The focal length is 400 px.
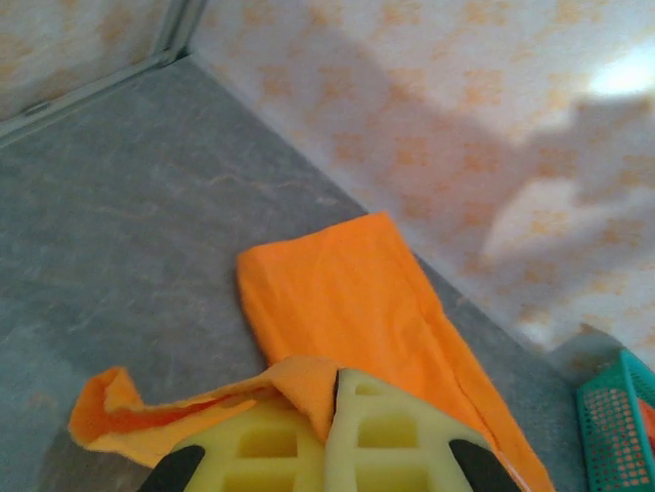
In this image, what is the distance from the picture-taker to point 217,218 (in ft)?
1.465

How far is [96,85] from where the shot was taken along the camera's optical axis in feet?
1.457

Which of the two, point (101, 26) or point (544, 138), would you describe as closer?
point (101, 26)

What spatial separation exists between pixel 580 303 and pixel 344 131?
0.469m

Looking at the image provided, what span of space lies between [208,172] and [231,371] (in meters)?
0.232

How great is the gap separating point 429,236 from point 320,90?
0.285 meters

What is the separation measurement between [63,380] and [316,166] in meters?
0.418

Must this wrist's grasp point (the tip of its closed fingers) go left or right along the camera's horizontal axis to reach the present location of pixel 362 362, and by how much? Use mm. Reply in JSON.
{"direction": "right", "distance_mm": 42}

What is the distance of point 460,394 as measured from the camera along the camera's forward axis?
50.6 cm

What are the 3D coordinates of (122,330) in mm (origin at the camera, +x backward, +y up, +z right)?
(-333, -69, -166)

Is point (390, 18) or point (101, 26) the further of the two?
point (390, 18)

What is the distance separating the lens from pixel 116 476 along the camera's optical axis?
283 mm

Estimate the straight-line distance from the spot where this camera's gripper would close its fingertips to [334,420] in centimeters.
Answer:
2.3

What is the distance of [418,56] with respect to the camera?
1.640 feet

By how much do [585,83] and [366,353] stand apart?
39.8 cm

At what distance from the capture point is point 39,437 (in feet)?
0.885

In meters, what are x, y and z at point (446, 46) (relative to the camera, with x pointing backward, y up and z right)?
(-0.482, 0.242, 0.150)

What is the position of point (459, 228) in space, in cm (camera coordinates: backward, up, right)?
(-63.2, 3.0, 21.5)

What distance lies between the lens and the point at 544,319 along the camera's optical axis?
0.688 meters

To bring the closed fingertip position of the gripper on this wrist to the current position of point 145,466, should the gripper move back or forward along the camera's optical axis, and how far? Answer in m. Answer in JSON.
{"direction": "forward", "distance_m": 0.202}

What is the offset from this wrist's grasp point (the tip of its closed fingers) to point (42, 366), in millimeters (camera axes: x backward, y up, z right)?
(-196, -52, -205)

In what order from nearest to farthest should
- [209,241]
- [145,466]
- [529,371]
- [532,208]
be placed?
[145,466]
[209,241]
[532,208]
[529,371]

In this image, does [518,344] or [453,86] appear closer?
[453,86]

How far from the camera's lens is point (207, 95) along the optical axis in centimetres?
53.7

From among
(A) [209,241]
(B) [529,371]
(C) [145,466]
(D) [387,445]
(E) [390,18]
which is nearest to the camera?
(D) [387,445]

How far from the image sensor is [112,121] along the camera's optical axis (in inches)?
16.88

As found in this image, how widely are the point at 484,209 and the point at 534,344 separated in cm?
29.2
